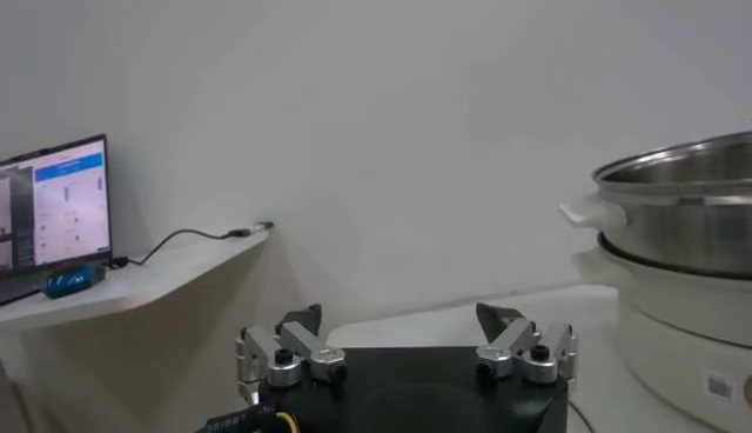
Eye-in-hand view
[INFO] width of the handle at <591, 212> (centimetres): 5.8
